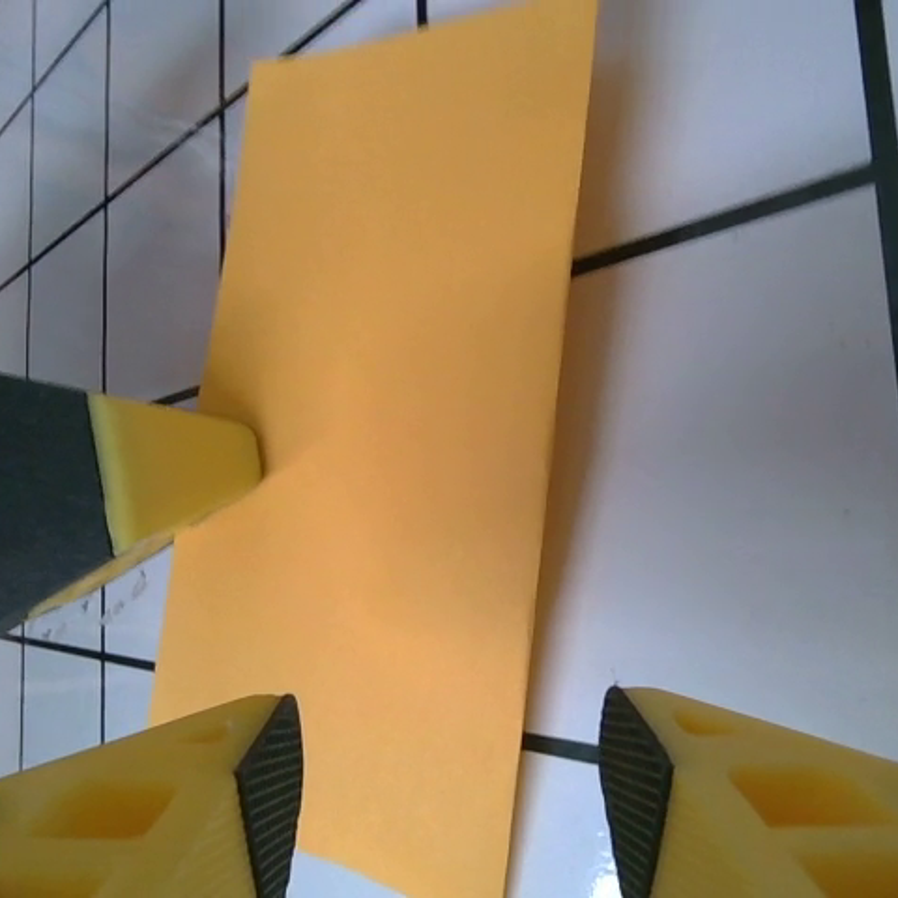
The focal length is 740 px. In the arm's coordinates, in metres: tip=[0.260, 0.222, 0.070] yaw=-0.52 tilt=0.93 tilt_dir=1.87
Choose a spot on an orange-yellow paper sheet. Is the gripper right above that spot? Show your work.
Orange-yellow paper sheet: pixel (388, 335)
Spot straight below the gripper: (683, 665)
Error right in the image ≈ -0.062 m
Error up in the image ≈ 0.073 m
Image right, in the arm's axes = (cos(yaw), sin(yaw)) = (cos(-0.52), sin(-0.52)) = (0.868, -0.497)
Image up, in the arm's axes = (-sin(yaw), cos(yaw)) = (0.497, 0.868)
Move = error right × image right + error up × image up = -0.062 × (0.868, -0.497) + 0.073 × (0.497, 0.868) = (-0.018, 0.094) m
Target = tip + move = (0.260, 0.222) + (-0.018, 0.094) = (0.242, 0.316) m
Distance to move = √((-0.018)² + 0.094²) = 0.096 m
Lined up (within 0.02 m)? 0.096 ≥ 0.02, so no
